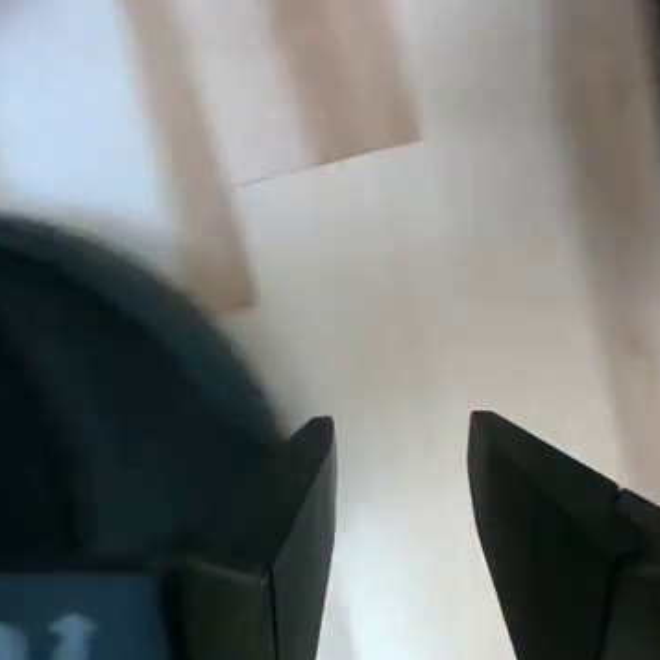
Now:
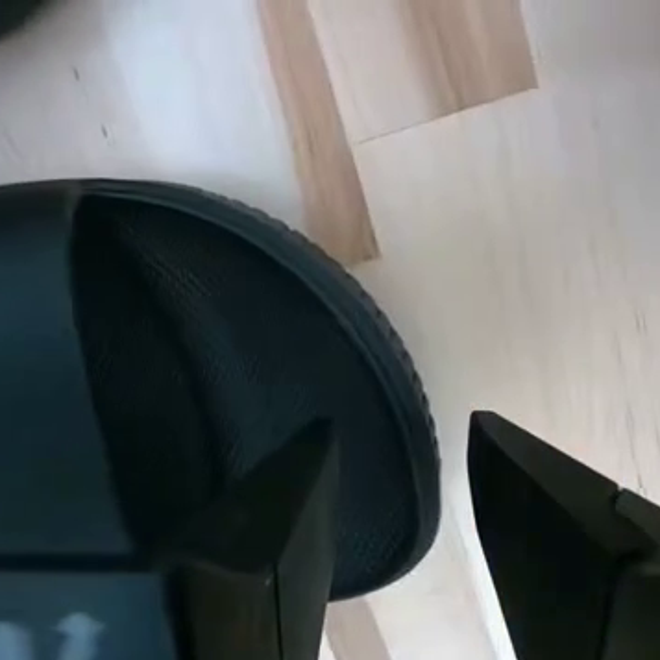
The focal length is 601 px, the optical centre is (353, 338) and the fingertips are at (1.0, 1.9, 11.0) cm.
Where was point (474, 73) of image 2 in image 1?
[356, 122]
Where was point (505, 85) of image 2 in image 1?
[388, 136]
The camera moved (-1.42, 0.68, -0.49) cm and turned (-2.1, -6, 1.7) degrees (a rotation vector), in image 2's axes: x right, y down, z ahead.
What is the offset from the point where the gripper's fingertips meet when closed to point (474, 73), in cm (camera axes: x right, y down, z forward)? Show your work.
Match in image 1: (356, 122)
Lens distortion: small
Without the rotation = (356, 122) rotated by (2.1, 6, -1.7) degrees = (413, 95)
Parallax in x = 413 - 474 = -61 px
Pixels from centre = 413 - 353 = 60 px
Depth = (focal length · move right - pixels from centre · move ahead) / parallax = (601 · (-1.42) - 60 · (-0.49)) / (-61) = (-853.42 - (-29.4)) / (-61) = -824.02 / (-61) = 13.5 cm
Right of the camera = (x - centre x) · depth / focal length = (474 - 353) · 13.5 / 601 = 2.7 cm
Down from the camera = (y - centre y) · depth / focal length = (73 - 338) · 13.5 / 601 = -6.0 cm
Offset = (right, down, depth) - fingertips = (2.7, -6.0, 13.5) - (1.0, 1.9, 11.0) = (1.7, -7.9, 2.5) cm
If I closed now, would that point be between the fingertips? no
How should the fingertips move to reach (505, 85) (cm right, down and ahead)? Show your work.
Match in image 1: (388, 136)
Lens distortion: small
Without the rotation = (388, 136) rotated by (2.1, 6, -1.7) degrees = (446, 107)
Parallax in x = 446 - 505 = -59 px
Pixels from centre = 446 - 353 = 93 px
Depth = (focal length · move right - pixels from centre · move ahead) / parallax = (601 · (-1.42) - 93 · (-0.49)) / (-59) = (-853.42 - (-45.57)) / (-59) = -807.85 / (-59) = 13.7 cm
Right of the camera = (x - centre x) · depth / focal length = (505 - 353) · 13.7 / 601 = 3.5 cm
Down from the camera = (y - centre y) · depth / focal length = (85 - 338) · 13.7 / 601 = -5.8 cm
Offset = (right, down, depth) - fingertips = (3.5, -5.8, 13.7) - (1.0, 1.9, 11.0) = (2.5, -7.7, 2.7) cm
If I closed now, would that point be between the fingertips? no
